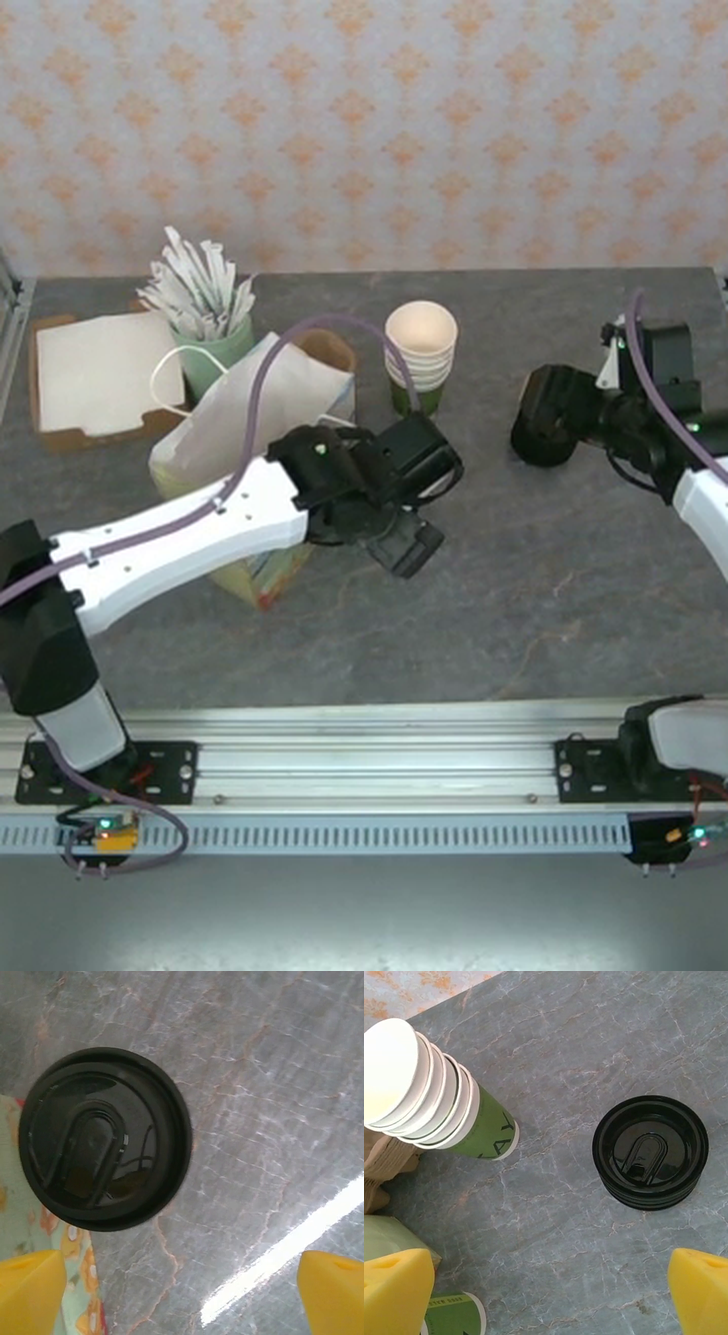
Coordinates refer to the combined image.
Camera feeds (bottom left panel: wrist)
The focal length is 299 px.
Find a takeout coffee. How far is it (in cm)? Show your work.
Location: (105, 1139)
Opposite edges: (94, 1230), (116, 1048)
Size in the image = √((116 - 94)² + (1230 - 1048)²) = 183 px
Actual size ≈ 8.8 cm
Depth = focal length · actual size / size in the image = 299 · 8.8 / 183 = 14.4 cm
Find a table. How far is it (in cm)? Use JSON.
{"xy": [279, 1085], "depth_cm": 23.9}
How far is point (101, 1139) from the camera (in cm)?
13.2
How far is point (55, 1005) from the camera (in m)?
0.260
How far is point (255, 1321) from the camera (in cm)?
24.9
